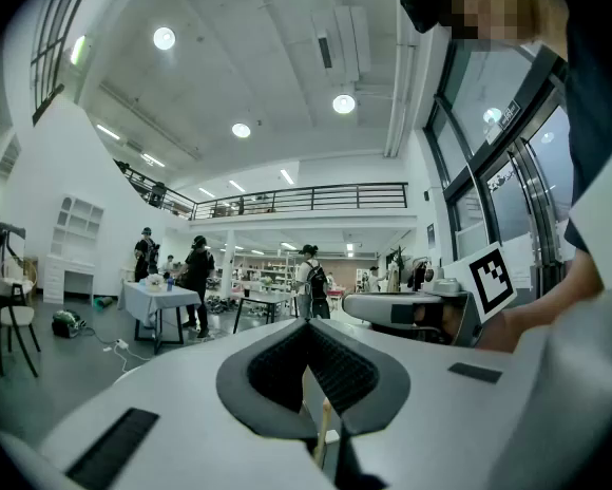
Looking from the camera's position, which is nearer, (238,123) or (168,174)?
(238,123)

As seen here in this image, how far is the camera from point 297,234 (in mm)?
5553

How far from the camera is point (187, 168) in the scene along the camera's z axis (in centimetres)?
697.1

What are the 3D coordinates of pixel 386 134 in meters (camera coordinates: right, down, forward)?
(2.751, -3.728, 4.408)

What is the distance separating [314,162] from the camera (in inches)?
209.41

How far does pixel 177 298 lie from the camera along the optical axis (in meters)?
1.646

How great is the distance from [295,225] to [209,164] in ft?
18.876

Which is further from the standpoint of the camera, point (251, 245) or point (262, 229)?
point (251, 245)

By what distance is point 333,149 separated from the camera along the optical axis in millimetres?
4944

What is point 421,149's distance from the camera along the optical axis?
2.919 m

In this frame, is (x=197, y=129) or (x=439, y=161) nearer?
(x=439, y=161)

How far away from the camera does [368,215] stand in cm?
413.0

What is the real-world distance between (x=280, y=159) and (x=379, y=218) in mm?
4136

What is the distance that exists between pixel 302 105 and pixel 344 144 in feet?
6.318

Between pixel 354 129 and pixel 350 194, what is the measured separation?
8.341ft

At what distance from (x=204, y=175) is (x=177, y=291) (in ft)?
23.417

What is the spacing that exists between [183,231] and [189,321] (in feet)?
15.631

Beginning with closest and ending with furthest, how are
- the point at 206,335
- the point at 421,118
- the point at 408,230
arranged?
1. the point at 206,335
2. the point at 421,118
3. the point at 408,230

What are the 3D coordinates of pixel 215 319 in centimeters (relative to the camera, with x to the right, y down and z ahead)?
(-204.6, 171.3, 320.4)

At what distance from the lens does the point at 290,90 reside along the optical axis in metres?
3.619

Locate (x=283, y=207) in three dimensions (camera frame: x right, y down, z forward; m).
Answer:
(-0.774, -1.278, 5.322)

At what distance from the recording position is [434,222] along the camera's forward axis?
2.754 metres

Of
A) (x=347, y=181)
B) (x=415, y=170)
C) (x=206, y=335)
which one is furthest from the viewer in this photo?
(x=347, y=181)
